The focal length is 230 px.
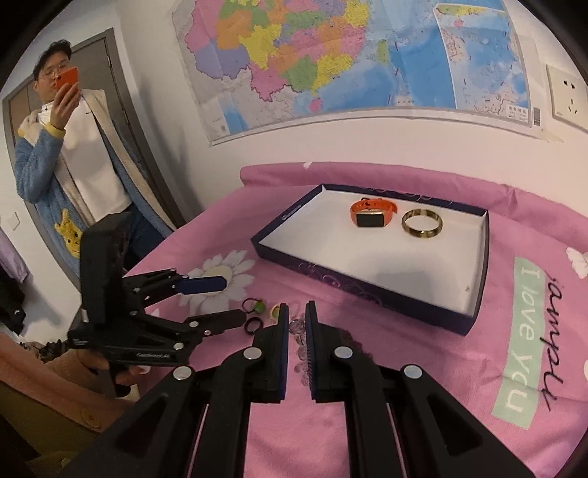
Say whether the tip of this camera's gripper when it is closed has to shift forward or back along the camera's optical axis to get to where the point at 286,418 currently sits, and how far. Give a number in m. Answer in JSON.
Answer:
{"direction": "forward", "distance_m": 0.024}

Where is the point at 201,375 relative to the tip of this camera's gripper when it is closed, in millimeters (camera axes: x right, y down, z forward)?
(-36, 8, -59)

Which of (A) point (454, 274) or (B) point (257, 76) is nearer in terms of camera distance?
(A) point (454, 274)

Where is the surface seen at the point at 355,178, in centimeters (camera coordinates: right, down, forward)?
(12.2, -15.4, 42.7)

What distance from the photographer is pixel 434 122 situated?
0.882 feet

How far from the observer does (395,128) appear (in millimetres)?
327

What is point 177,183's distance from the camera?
128.5cm

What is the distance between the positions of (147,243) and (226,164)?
0.438 metres

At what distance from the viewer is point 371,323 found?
8.06 inches

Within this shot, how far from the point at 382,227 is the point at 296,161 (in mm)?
331

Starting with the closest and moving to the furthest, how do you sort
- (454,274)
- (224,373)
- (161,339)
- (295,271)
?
(224,373) → (161,339) → (454,274) → (295,271)

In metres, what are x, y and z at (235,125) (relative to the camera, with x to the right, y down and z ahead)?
(-0.183, -0.395, 0.596)

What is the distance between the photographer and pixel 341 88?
0.334 metres

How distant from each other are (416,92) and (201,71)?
0.656 meters

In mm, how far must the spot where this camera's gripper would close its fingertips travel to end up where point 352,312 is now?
111

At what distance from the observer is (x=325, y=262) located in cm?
28.8

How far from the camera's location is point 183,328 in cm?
15.6

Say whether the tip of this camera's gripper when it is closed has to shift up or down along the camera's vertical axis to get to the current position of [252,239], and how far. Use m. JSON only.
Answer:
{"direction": "up", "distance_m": 0.058}

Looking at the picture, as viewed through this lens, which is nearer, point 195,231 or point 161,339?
point 161,339

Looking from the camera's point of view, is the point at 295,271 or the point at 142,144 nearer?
the point at 295,271

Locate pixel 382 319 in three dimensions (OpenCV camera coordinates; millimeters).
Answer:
(85, 64, 203)

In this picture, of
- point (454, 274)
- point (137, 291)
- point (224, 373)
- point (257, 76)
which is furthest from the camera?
point (257, 76)

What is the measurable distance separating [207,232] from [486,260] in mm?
487

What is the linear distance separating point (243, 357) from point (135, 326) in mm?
130

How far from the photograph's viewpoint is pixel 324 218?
36.6 cm

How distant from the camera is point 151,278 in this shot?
8.62 inches

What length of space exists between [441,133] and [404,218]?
171 mm
